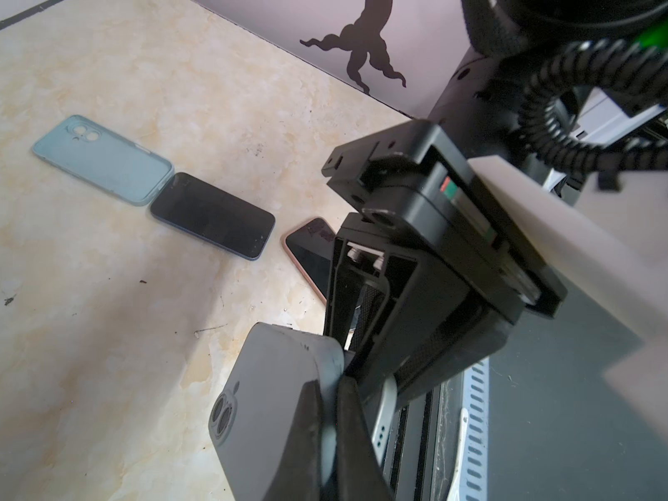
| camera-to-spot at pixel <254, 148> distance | 44 cm |
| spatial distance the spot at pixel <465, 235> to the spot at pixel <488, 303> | 3 cm |
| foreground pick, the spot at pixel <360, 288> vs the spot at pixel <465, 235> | The spot at pixel <465, 235> |
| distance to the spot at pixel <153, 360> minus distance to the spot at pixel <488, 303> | 18 cm |
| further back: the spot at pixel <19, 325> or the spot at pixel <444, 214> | The spot at pixel <19, 325> |
